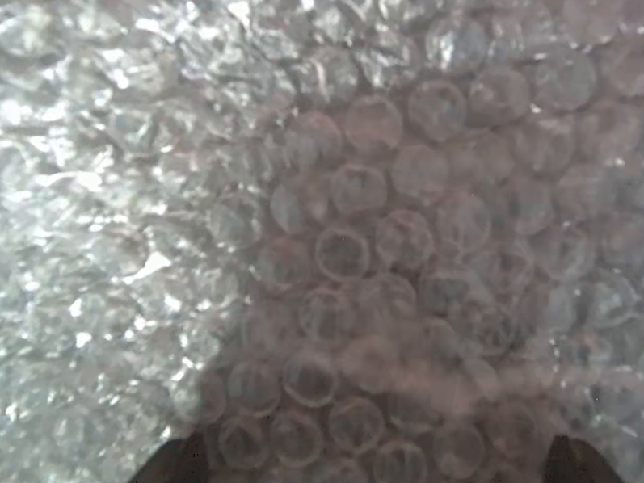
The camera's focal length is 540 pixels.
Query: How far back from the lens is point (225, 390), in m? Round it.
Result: ~0.11m.
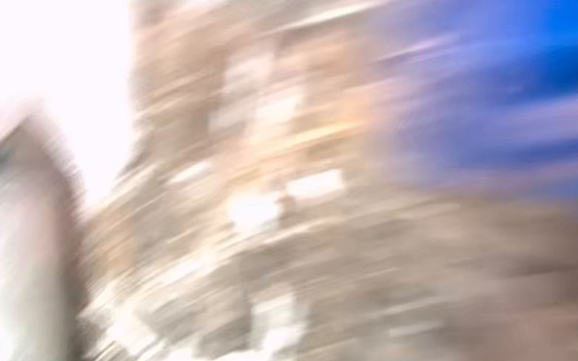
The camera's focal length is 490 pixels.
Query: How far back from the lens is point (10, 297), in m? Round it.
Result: ~0.28m.
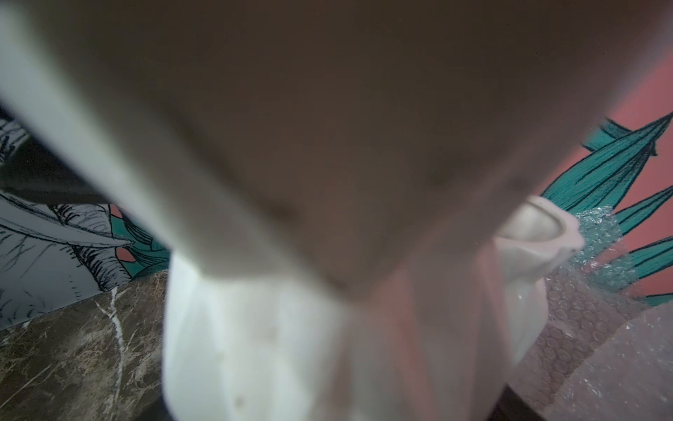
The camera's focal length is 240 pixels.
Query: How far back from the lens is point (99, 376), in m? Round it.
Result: ~0.23m.
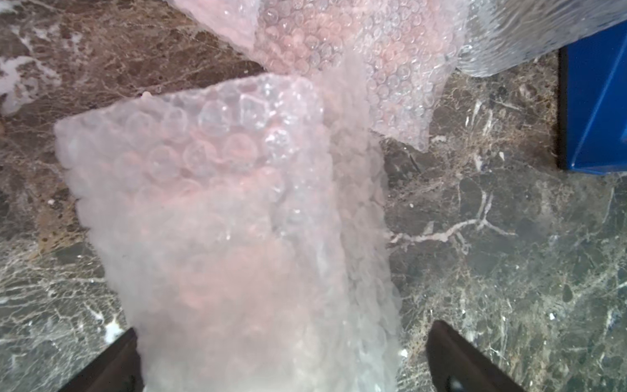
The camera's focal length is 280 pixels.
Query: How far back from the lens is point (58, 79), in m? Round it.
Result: ~0.13m.
